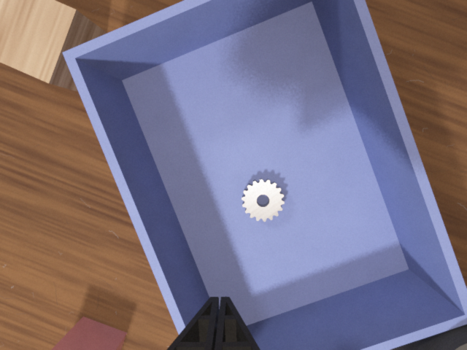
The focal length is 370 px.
So if I just push forward from here, do I pass within 2 cm of the bin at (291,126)?
A) No B) Yes
A) No

If we only count the gripper's forward direction, how far is the gear from the fingertips?
A) 11 cm B) 1 cm C) 3 cm D) 5 cm
A) 11 cm

Which way and how far, on each of its three axes, should the hand travel to reach the cube at (42,38)?
A) right by 10 cm, up by 10 cm and forward by 10 cm B) right by 10 cm, down by 10 cm and forward by 10 cm C) left by 10 cm, up by 10 cm and forward by 10 cm D) left by 10 cm, down by 10 cm and forward by 10 cm
C) left by 10 cm, up by 10 cm and forward by 10 cm

Robot, how far are your fingertips from the surface at (425,275)?
A) 3 cm B) 14 cm C) 6 cm
B) 14 cm

